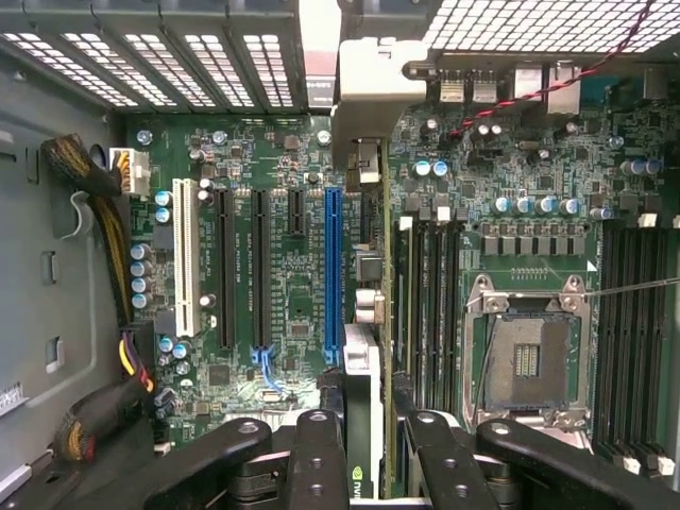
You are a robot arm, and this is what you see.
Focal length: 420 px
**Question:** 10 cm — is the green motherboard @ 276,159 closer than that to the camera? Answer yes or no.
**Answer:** No

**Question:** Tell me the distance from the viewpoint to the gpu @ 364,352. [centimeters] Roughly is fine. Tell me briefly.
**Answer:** 14 cm.

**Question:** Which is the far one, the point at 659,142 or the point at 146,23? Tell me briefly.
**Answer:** Looks like the point at 659,142.

